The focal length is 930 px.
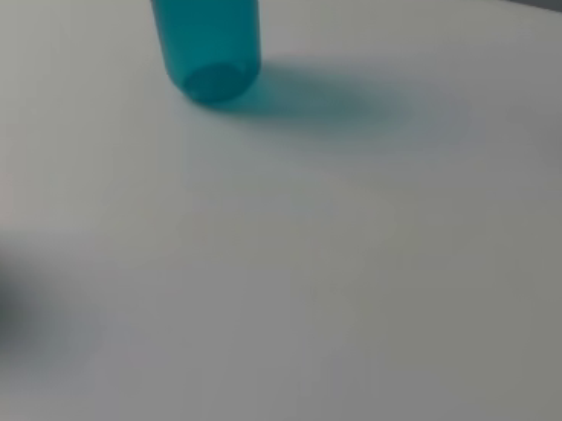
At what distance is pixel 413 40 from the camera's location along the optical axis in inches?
25.48

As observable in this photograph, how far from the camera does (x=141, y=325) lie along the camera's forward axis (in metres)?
0.493

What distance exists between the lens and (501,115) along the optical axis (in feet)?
1.936

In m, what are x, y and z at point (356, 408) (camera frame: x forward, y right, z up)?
(0.453, 0.037, -0.097)

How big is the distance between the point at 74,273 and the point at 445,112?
252 mm

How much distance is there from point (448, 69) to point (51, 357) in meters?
0.319

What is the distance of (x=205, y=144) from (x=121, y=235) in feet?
0.288

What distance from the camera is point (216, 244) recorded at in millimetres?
530

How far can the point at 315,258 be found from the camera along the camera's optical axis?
520 mm

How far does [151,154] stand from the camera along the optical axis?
584 millimetres

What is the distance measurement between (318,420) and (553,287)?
0.492 ft

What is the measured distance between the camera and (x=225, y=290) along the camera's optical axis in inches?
19.97

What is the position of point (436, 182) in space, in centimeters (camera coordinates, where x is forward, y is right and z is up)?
(55.4, 9.2, 1.7)

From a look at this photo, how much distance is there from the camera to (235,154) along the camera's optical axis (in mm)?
581

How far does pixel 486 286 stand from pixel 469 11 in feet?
0.807

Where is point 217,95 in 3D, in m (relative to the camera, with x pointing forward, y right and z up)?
(0.609, -0.041, 0.075)

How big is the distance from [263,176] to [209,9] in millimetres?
103

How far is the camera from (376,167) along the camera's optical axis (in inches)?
22.32
